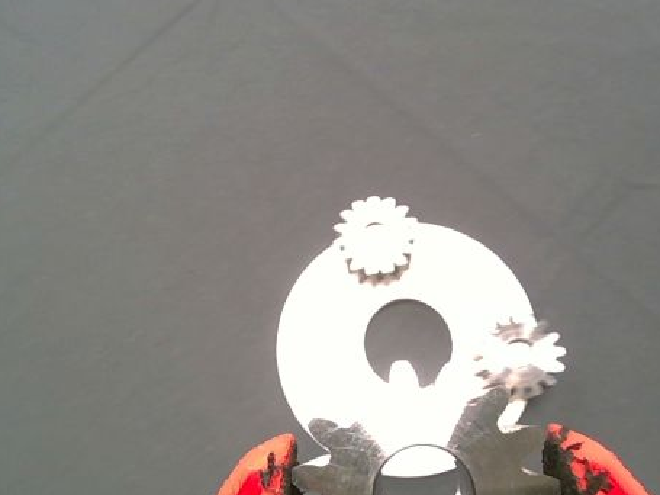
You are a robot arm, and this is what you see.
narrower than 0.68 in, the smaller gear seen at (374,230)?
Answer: no
